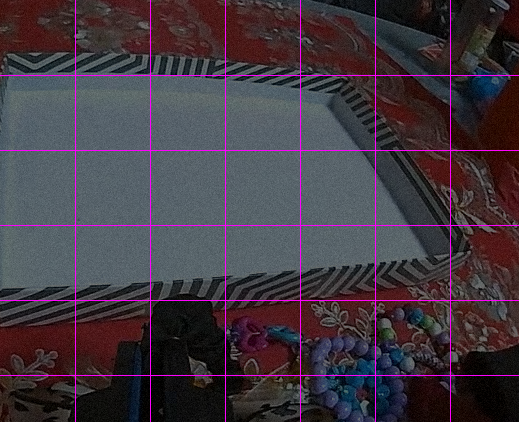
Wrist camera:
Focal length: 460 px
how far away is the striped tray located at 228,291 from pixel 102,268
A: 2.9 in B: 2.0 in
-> A: 2.9 in
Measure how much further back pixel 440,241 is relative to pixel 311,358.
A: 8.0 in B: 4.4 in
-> B: 4.4 in
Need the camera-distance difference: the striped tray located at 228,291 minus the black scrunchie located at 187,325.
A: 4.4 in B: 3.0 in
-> A: 4.4 in
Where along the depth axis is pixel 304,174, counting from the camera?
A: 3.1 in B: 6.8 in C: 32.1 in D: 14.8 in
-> D: 14.8 in
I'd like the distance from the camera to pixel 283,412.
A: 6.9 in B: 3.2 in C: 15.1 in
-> A: 6.9 in
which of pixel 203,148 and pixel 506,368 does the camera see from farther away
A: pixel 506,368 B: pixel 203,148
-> B: pixel 203,148
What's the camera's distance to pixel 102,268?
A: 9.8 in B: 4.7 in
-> A: 9.8 in
